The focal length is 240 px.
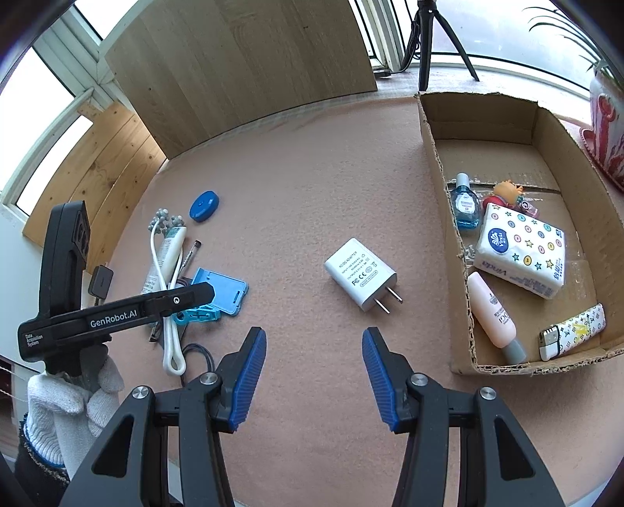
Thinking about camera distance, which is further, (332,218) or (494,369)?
(332,218)

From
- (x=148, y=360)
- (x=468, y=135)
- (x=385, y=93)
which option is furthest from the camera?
(x=385, y=93)

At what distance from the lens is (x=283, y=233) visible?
0.24 meters

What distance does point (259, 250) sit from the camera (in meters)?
0.24

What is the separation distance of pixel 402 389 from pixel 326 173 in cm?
23.5

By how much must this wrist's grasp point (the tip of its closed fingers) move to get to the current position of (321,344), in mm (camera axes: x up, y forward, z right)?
(-20, 48, 6)

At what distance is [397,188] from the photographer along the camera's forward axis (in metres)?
0.21

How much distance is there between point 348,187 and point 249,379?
0.670 ft

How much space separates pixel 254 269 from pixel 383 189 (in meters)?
0.15

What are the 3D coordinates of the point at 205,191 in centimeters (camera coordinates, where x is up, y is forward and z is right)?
(12.5, 34.0, -17.0)

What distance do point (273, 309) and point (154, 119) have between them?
56.2 cm

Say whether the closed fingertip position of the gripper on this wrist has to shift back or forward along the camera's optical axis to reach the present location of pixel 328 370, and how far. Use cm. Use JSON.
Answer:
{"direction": "forward", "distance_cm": 3.7}

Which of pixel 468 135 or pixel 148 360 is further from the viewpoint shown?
pixel 148 360

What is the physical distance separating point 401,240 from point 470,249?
59 millimetres

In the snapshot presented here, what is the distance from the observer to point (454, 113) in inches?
7.09

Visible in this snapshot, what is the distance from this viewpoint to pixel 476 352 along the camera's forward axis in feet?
0.42

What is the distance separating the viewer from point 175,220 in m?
0.30

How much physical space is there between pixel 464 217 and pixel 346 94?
32.0cm

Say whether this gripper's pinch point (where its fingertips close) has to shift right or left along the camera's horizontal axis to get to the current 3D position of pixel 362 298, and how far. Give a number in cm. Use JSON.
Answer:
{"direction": "right", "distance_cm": 3.2}

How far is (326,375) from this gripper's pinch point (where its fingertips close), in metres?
0.06

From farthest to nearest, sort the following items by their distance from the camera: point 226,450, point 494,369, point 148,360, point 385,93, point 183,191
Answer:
1. point 183,191
2. point 385,93
3. point 148,360
4. point 226,450
5. point 494,369

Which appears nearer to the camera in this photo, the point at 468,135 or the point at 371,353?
the point at 371,353

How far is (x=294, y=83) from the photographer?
32.7cm

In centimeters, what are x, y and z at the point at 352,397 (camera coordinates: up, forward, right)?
(-9.0, 15.2, 2.8)

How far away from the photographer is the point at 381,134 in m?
0.25

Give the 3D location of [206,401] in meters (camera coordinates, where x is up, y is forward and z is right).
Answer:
(-0.043, 0.065, -0.035)

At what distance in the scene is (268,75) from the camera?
1.037ft
